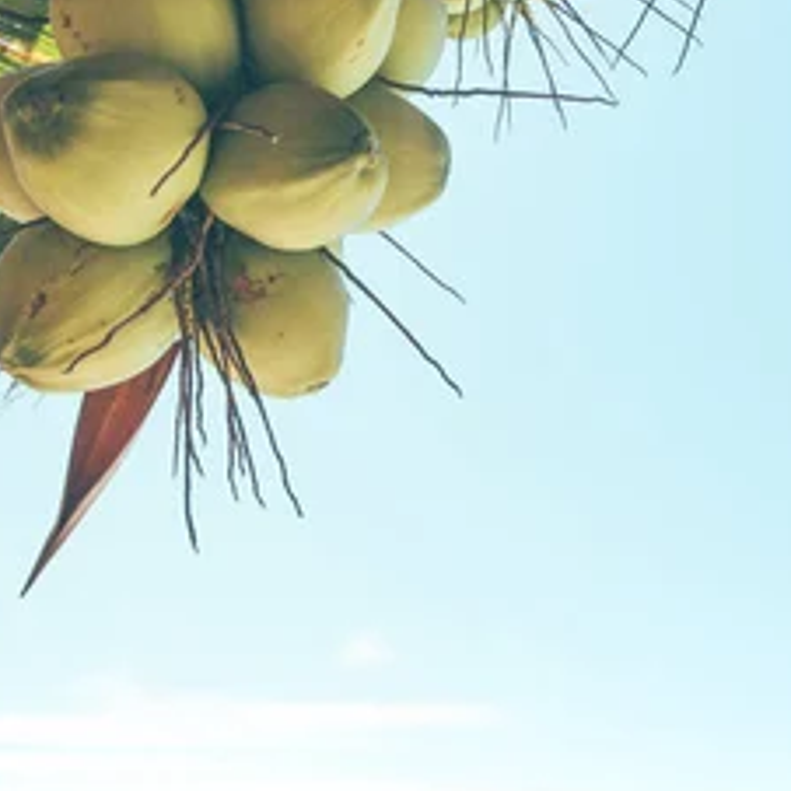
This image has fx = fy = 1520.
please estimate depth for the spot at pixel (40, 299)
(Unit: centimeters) 146.3
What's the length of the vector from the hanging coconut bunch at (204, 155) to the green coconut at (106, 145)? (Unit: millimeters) 91
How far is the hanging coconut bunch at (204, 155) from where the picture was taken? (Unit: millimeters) 1457
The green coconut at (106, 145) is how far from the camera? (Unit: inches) 56.6
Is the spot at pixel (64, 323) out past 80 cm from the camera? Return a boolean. True
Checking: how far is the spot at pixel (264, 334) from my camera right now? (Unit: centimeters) 148.4
